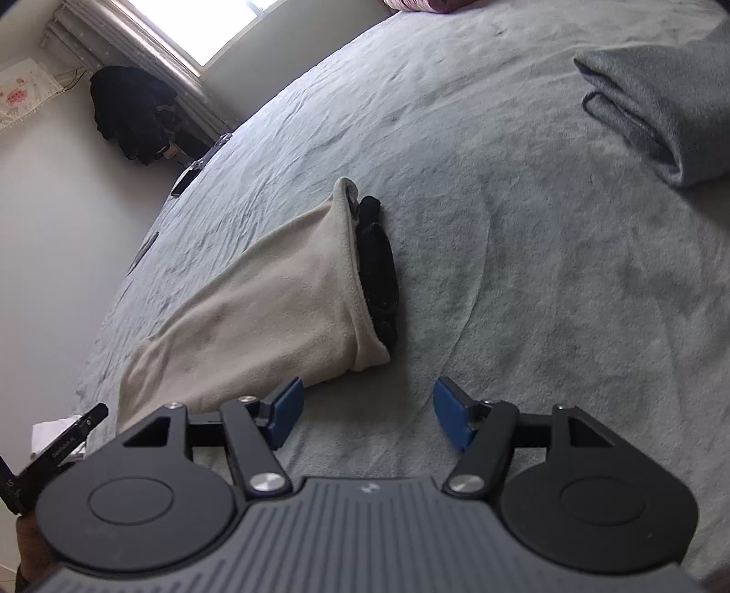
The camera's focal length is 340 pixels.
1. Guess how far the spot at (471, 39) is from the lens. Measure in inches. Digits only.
16.0
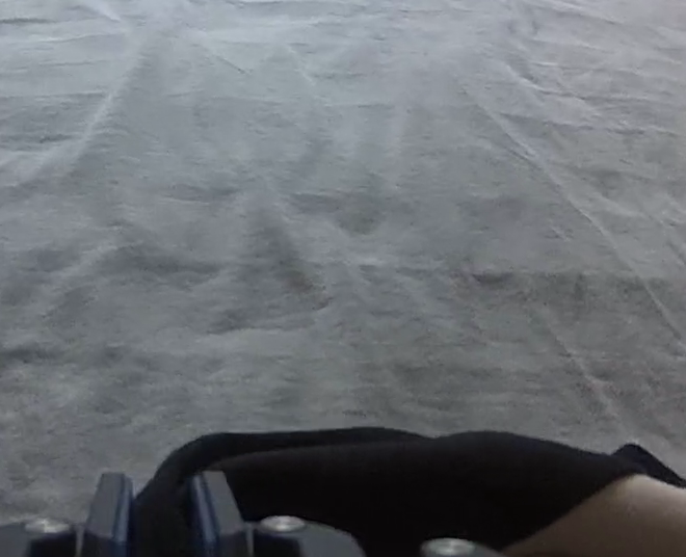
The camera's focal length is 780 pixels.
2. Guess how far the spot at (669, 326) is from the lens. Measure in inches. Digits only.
13.4
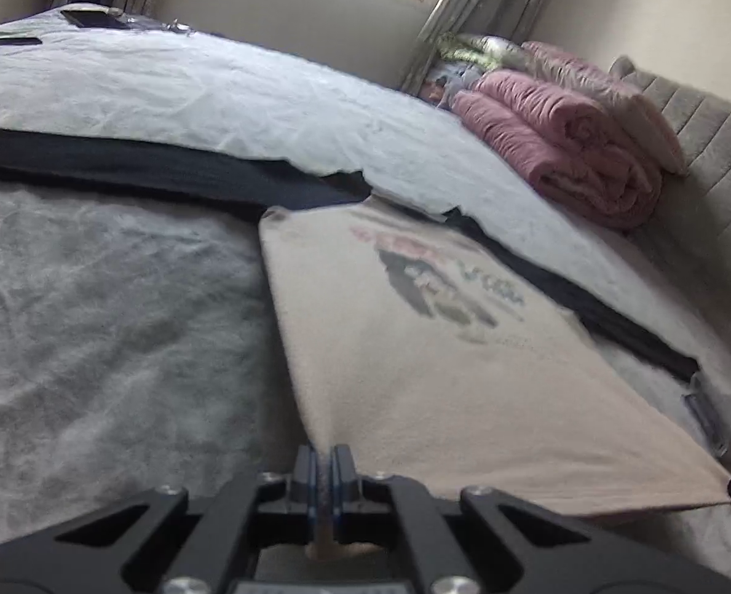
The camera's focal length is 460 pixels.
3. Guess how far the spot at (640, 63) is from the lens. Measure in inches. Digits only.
62.3
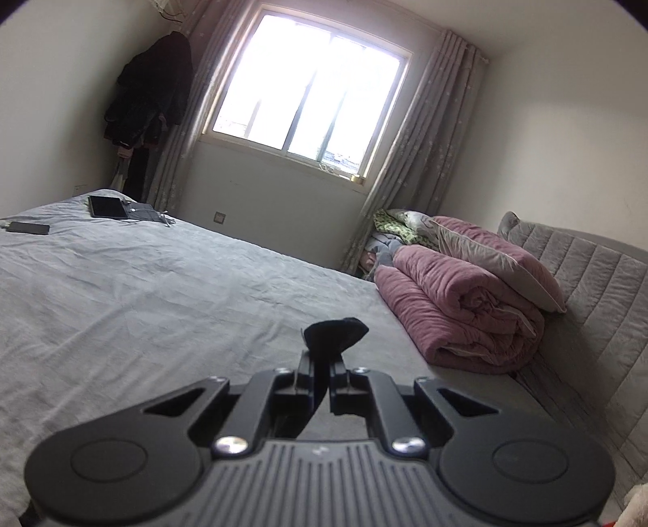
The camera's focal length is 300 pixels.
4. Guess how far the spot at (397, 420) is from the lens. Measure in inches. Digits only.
2.7
